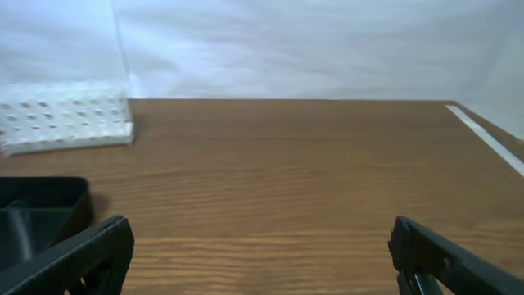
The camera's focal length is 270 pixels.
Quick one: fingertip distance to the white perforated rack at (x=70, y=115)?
Roughly 16.5 inches.

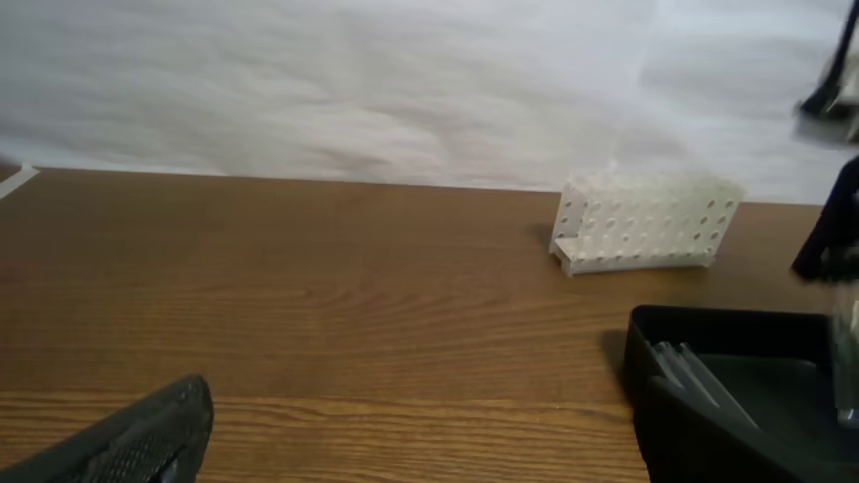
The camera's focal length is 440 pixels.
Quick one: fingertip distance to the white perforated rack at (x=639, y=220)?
Roughly 16.3 inches.

